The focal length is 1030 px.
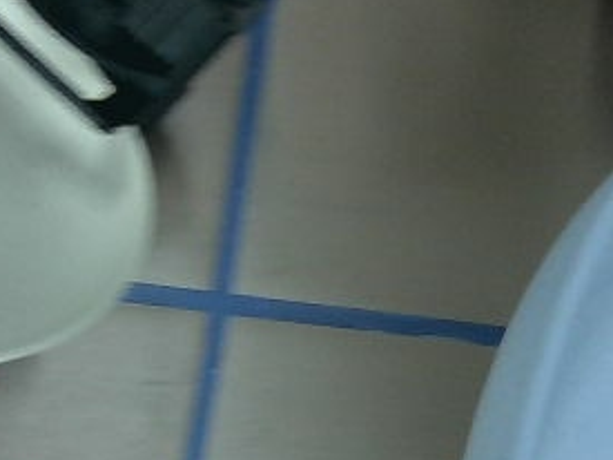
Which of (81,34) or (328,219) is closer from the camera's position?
(81,34)

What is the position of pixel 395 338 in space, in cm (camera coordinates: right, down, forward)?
(4.2, 5.1, 48.1)

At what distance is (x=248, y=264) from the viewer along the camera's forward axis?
1.559 ft

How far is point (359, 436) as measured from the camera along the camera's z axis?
0.487 metres

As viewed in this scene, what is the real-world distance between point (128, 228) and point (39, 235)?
0.112 feet

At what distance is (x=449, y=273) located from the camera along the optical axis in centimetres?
47.8

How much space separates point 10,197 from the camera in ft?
1.362

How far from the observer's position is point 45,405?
48.1 cm

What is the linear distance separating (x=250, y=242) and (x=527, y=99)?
141 mm

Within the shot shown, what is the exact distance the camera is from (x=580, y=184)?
0.474 metres

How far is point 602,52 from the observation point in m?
0.466

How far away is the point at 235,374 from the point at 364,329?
0.064m

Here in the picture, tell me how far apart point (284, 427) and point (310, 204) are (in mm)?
106

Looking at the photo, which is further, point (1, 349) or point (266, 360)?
point (266, 360)

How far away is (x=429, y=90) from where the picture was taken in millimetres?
466

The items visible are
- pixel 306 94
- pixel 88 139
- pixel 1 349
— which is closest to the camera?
pixel 1 349

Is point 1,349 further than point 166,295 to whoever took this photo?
No

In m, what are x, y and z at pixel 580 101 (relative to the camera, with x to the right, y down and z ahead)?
(0.125, -0.059, 0.469)

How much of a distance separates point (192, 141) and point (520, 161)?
0.149 m

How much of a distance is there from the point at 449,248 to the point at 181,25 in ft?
0.508

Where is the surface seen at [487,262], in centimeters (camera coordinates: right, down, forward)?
(8.4, 1.5, 47.7)

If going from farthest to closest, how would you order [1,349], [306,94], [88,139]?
[306,94]
[88,139]
[1,349]

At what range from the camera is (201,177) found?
46.9cm
